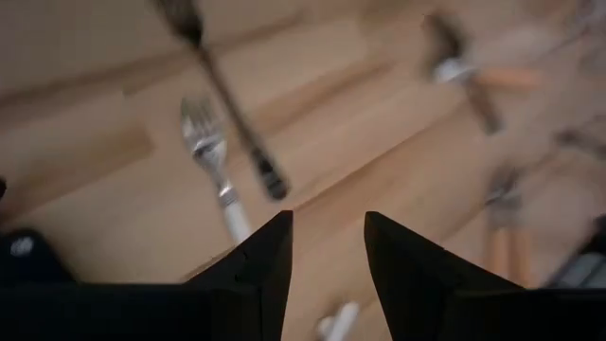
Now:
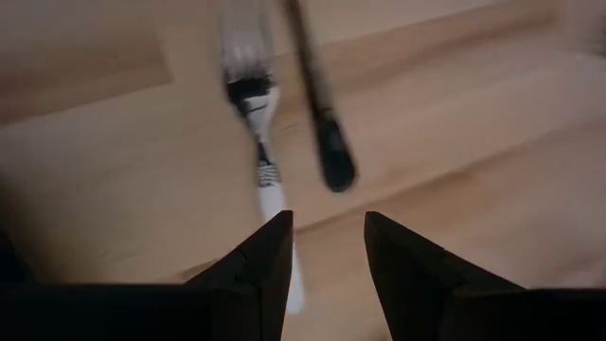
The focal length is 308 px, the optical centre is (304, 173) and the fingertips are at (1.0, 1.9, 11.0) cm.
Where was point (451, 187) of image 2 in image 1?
[359, 181]
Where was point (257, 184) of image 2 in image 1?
[221, 206]
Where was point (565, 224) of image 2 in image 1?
[448, 191]
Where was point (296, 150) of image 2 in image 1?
[243, 179]
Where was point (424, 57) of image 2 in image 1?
[315, 103]
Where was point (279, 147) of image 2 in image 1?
[232, 179]
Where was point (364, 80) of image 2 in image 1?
[279, 126]
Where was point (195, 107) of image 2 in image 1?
[172, 165]
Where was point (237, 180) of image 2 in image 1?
[207, 206]
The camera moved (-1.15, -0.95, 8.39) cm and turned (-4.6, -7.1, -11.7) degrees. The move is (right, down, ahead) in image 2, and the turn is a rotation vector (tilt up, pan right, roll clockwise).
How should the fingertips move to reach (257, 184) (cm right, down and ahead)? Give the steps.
Same point in image 1: (221, 206)
Lens distortion: small
Without the rotation = (221, 206) rotated by (4.6, 7.1, 11.7) degrees = (258, 168)
Disparity in y = 168 − 184 = -16 px
Pixels from centre = 168 − 173 = -5 px
Depth = (focal length × move down − pixels from centre × move ahead) ÷ disparity = (308 × (-0.95) − (-5) × 8.39) ÷ (-16) = (-292.6 − (-41.95)) ÷ (-16) = -250.65 ÷ (-16) = 15.7 cm
Right of the camera = (x − centre x) × depth ÷ focal length = (257 − 304) × 15.7 ÷ 308 = -2.4 cm
Down from the camera = (y − centre y) × depth ÷ focal length = (184 − 173) × 15.7 ÷ 308 = 0.6 cm
Offset = (right, down, depth) − fingertips = (-2.4, 0.6, 15.7) − (1.0, 1.9, 11.0) = (-3.4, -1.3, 4.7) cm
Would the fingertips close on that exact spot? no
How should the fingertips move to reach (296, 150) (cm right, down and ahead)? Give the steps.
Same point in image 1: (243, 179)
Lens distortion: small, but the parallax is too slight for a reliable depth
Depth ≈ 16.1 cm
Right of the camera = (x − centre x) × depth ÷ focal length = (296 − 304) × 16.1 ÷ 308 = -0.4 cm
Down from the camera = (y − centre y) × depth ÷ focal length = (150 − 173) × 16.1 ÷ 308 = -1.2 cm
Offset = (right, down, depth) − fingertips = (-0.4, -1.2, 16.1) − (1.0, 1.9, 11.0) = (-1.4, -3.1, 5.1) cm
Would the fingertips close on that exact spot? no
